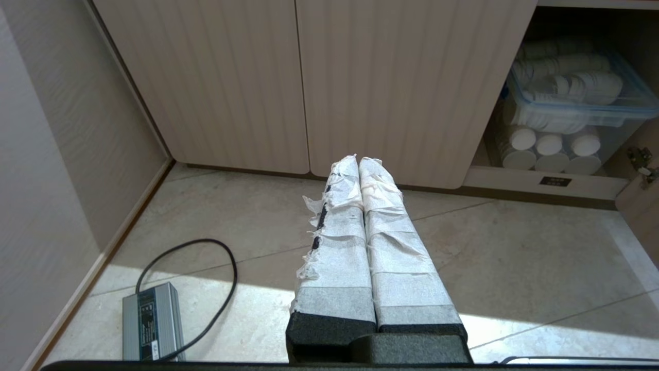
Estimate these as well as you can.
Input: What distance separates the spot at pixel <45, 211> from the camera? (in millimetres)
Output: about 685 millimetres
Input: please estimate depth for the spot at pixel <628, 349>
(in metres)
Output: about 0.698 metres
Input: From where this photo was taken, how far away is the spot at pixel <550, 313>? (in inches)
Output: about 29.5 inches
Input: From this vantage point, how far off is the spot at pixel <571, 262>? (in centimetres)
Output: about 82.8 centimetres
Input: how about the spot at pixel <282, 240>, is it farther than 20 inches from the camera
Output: yes
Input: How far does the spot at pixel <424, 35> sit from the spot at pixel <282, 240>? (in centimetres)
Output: about 58.2 centimetres
